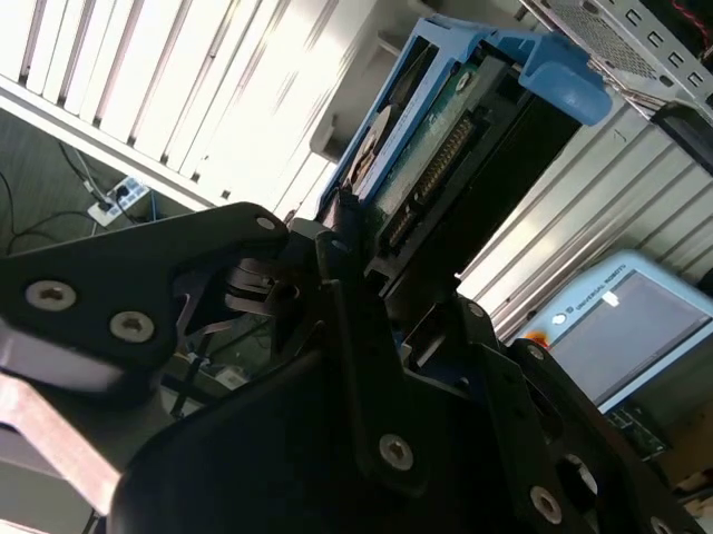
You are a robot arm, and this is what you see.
What depth would a depth sensor at the camera report for the disk located at [429, 146]? Measure in inches. 4.9 inches
The spot at [369, 397] vs the spot at [369, 225]: is the first one nearer the camera? Write 1 for yes and 0 for no. 1
Of the spot at [441, 218] and the spot at [662, 164], which lies nearer to the camera? the spot at [441, 218]
From the camera's point of view, is the spot at [58, 59] more than 30 inches away? Write 1 for yes and 0 for no. 0
